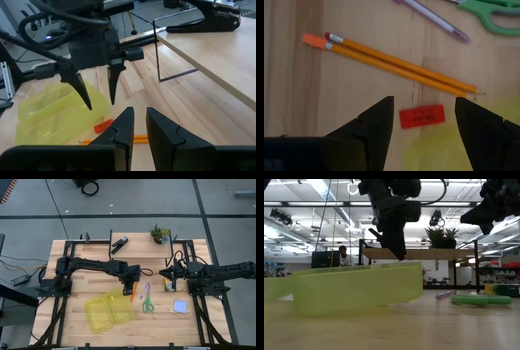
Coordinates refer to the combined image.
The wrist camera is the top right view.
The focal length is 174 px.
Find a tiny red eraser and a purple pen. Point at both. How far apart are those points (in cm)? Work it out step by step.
Tiny red eraser: pixel (422, 116), depth ≈ 20.4 cm
Purple pen: pixel (419, 10), depth ≈ 20.4 cm
Difference in the image plane ≈ 12.4 cm
Depth difference = 20.4 - 20.4 = 0.0 cm
Straight-line distance = √(difference in the image plane² + depth difference²) = √(12.4² + 0.0²) = 12.4 cm
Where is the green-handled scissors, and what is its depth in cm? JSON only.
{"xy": [496, 5], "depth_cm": 21.4}
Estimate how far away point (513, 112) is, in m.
0.222
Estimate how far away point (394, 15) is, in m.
0.203
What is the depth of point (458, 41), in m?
0.215
